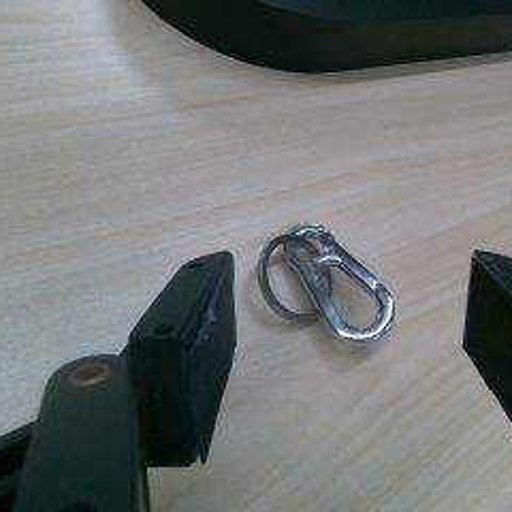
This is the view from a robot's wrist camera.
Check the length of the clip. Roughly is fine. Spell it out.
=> Forty-seven millimetres
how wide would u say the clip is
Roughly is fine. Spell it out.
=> Thirty millimetres
